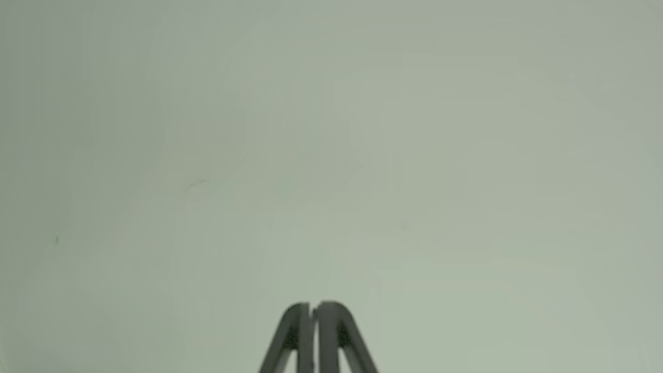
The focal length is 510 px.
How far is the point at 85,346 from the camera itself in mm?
641

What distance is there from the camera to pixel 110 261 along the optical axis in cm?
60.2

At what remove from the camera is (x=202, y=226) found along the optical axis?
59.2 centimetres

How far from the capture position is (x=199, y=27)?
20.82 inches

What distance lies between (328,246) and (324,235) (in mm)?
14

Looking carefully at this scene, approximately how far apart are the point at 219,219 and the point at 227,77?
157 millimetres

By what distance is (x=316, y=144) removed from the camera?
569 mm

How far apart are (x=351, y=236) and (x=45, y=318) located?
1.351 ft

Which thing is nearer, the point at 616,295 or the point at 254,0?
the point at 254,0

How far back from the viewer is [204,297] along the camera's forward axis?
622 millimetres

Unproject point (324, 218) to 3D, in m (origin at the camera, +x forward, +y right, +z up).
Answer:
(0.595, -0.008, -0.038)

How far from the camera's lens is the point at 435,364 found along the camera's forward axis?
2.176 feet

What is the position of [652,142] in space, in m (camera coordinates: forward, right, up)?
(0.579, 0.346, 0.046)

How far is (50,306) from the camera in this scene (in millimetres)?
620

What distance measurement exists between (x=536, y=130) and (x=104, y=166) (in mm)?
471

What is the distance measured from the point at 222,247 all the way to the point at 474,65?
337 mm

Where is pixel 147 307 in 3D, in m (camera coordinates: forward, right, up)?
(0.625, -0.233, -0.152)

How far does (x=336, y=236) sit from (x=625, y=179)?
328 mm

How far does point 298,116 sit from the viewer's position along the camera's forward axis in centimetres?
55.9

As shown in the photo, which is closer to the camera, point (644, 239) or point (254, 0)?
point (254, 0)
